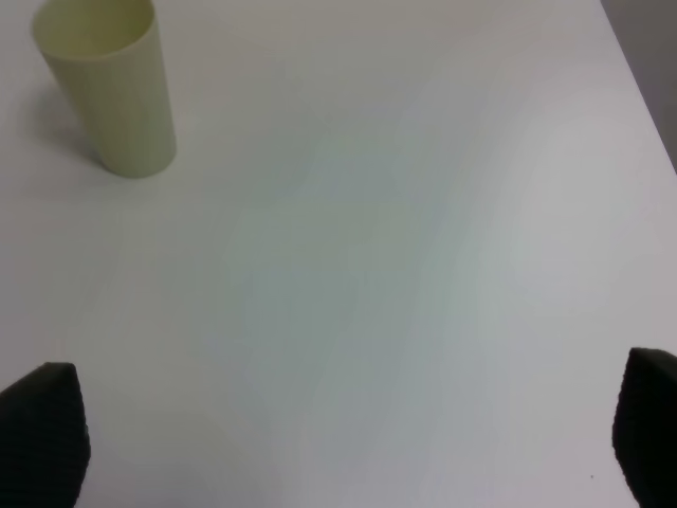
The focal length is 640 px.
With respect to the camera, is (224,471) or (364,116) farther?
(364,116)

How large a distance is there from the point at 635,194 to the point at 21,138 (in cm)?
45.8

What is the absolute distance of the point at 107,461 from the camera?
34.0 cm

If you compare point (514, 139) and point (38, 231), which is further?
point (514, 139)

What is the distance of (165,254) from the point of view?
0.424 m

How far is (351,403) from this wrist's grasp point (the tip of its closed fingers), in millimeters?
255

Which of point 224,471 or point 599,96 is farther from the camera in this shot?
point 599,96

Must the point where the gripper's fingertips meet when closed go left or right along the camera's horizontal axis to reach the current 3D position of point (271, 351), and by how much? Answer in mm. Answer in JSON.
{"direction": "left", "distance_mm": 44}

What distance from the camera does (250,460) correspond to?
0.345 m

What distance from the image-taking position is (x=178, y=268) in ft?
1.371

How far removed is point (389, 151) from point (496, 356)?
0.184m

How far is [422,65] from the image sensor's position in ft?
1.863

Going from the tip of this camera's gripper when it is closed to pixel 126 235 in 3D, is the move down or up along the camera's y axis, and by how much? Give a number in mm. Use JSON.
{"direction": "up", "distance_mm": 43}

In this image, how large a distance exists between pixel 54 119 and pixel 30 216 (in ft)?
0.319

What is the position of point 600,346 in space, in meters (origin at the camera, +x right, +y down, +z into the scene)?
(0.161, 0.057, 0.404)

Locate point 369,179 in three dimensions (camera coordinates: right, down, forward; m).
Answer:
(0.021, -0.056, 0.478)

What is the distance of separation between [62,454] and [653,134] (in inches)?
21.10

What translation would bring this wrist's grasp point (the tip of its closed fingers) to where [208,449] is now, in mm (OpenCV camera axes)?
(-73, 74, 227)

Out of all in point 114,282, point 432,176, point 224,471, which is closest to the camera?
point 224,471

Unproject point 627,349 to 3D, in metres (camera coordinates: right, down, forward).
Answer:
(0.178, 0.059, 0.403)

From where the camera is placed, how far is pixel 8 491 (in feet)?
0.302

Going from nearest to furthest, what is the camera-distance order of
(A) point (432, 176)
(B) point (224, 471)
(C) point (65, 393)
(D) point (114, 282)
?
(C) point (65, 393), (B) point (224, 471), (D) point (114, 282), (A) point (432, 176)

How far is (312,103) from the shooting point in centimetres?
52.6

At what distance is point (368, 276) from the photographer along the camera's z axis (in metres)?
0.424

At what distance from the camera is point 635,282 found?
437 mm

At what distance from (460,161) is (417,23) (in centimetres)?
18.0

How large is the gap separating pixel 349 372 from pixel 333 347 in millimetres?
19
